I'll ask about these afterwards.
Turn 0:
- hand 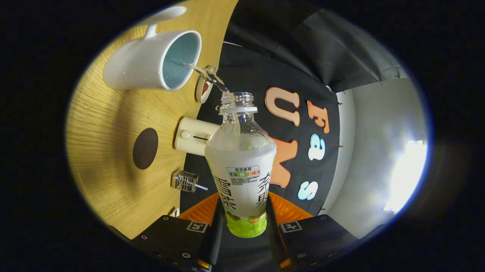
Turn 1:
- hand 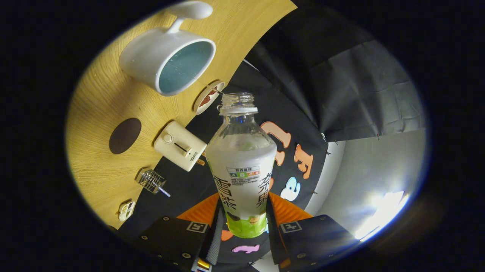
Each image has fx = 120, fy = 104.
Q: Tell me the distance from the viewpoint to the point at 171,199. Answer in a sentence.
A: The picture puts the point at 171,199 at a depth of 18.9 inches.
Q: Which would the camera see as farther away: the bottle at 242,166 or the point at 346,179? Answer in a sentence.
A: Checking the bottle at 242,166 against the point at 346,179, the farther from the camera turns out to be the point at 346,179.
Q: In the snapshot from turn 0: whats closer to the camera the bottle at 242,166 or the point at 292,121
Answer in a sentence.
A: Of the point at 292,121 and the bottle at 242,166, the one nearer the lens is the bottle at 242,166.
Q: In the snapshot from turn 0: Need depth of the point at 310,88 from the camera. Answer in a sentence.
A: In camera coordinates, the point at 310,88 has a depth of 37.3 inches.
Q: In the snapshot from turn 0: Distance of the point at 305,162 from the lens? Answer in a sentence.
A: Along the camera's viewing axis, the point at 305,162 is 32.3 inches out.
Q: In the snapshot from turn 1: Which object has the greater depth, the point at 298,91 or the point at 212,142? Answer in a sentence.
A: In terms of distance to the camera, between the point at 298,91 and the point at 212,142 the larger belongs to the point at 298,91.
